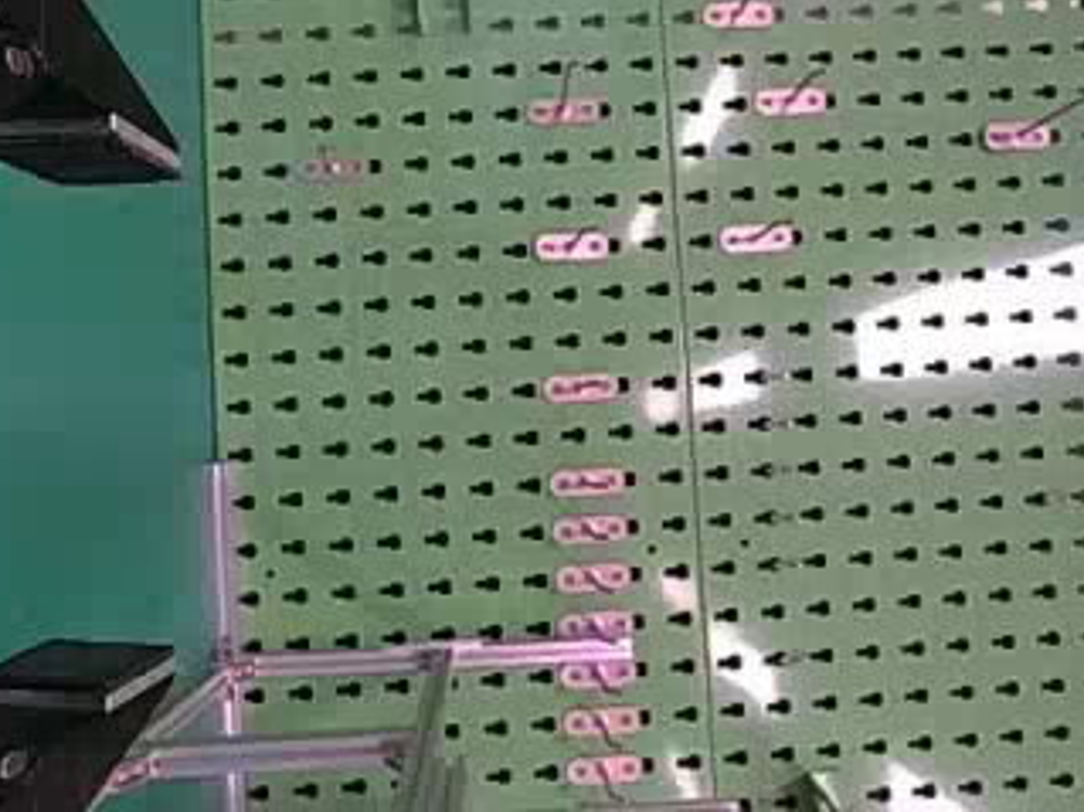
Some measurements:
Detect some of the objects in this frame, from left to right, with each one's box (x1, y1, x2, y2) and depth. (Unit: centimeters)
pink pegboard hook: [544, 374, 622, 404]; 76.0 cm
pink pegboard hook: [550, 469, 629, 499]; 75.6 cm
pink pegboard hook: [554, 516, 632, 547]; 75.4 cm
pink pegboard hook: [554, 564, 635, 595]; 75.2 cm
pink pegboard hook: [561, 663, 639, 693]; 74.9 cm

